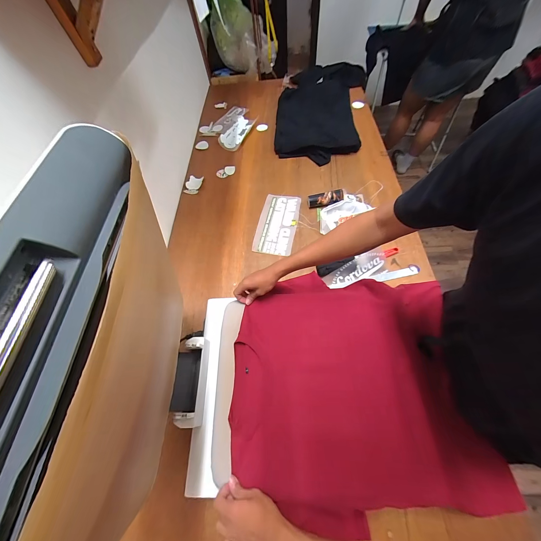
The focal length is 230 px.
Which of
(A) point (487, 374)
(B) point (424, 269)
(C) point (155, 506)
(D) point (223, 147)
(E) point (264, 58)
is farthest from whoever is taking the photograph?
(E) point (264, 58)

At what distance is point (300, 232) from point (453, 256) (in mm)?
1435

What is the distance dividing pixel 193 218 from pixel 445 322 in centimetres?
85.5

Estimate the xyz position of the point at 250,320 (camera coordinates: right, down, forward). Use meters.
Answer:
(-0.049, 0.126, 0.580)

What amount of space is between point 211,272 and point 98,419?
459 mm

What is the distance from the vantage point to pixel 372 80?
174.5 cm

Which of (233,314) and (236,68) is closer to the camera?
(233,314)

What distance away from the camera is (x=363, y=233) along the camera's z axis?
1.544ft

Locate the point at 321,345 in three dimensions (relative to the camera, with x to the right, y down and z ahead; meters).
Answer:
(0.123, 0.181, 0.554)

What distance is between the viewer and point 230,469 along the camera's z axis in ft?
1.469

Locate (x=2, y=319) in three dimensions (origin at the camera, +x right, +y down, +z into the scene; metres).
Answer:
(-0.198, 0.036, 0.169)

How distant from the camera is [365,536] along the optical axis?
1.495ft

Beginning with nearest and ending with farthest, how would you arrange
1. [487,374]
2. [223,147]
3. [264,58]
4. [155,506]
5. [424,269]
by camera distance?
[487,374] < [155,506] < [424,269] < [223,147] < [264,58]

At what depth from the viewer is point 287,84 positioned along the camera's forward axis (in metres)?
1.391

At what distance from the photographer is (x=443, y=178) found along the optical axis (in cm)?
31.2

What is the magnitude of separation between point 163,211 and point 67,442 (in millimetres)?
703

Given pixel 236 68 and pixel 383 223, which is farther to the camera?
pixel 236 68

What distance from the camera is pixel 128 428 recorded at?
440 millimetres

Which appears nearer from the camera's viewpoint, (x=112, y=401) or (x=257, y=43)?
(x=112, y=401)

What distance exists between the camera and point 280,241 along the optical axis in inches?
33.02

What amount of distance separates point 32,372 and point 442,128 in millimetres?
2724

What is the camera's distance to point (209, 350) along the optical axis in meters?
0.576

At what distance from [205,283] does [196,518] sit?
56.0cm
